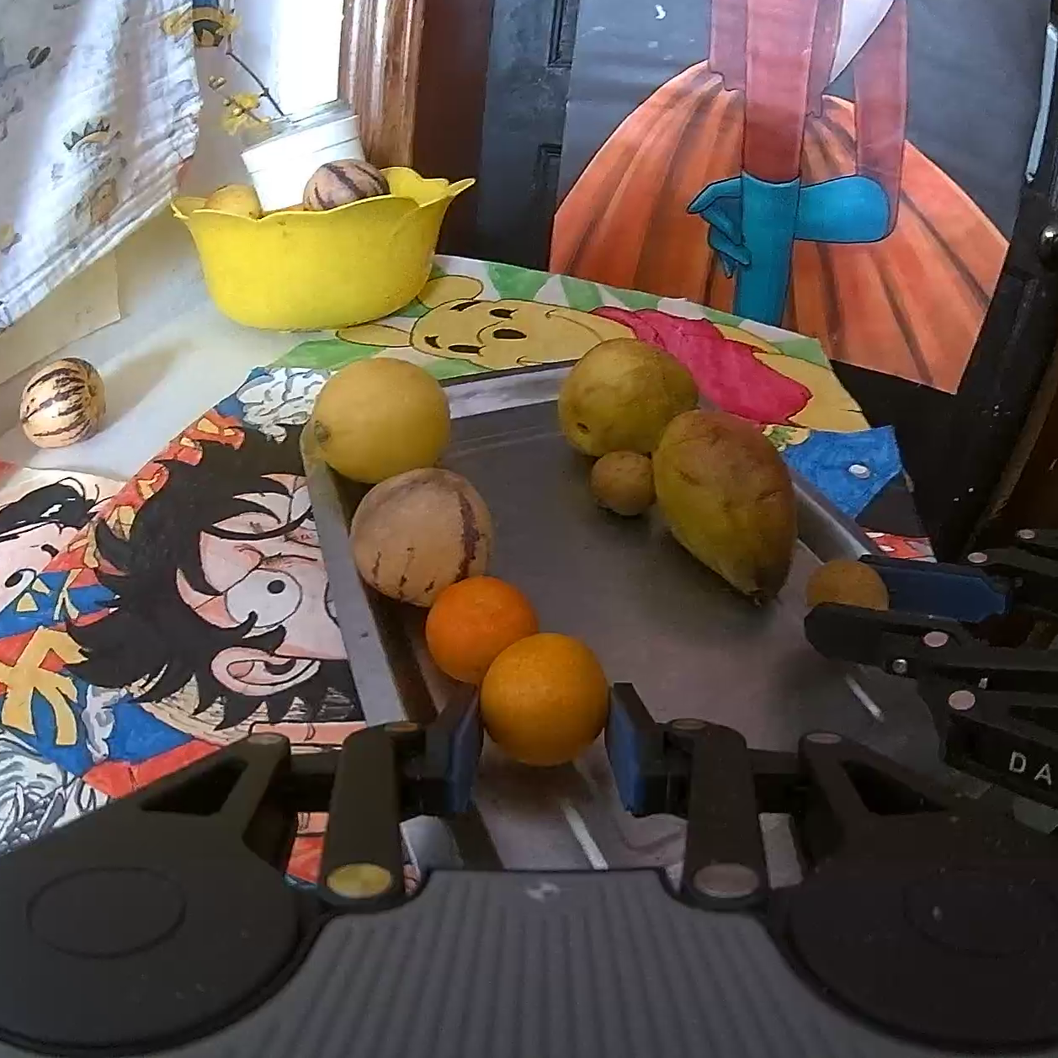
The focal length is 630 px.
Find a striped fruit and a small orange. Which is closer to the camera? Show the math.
Striped fruit: at (63, 402), depth ≈ 24.4 cm
Small orange: at (544, 691), depth ≈ 13.8 cm
Compare the depths: 13.8 < 24.4
Closer: small orange
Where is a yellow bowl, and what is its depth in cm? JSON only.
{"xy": [343, 265], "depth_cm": 34.7}
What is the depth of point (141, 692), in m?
0.165
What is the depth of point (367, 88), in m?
0.419
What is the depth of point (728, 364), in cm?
41.7
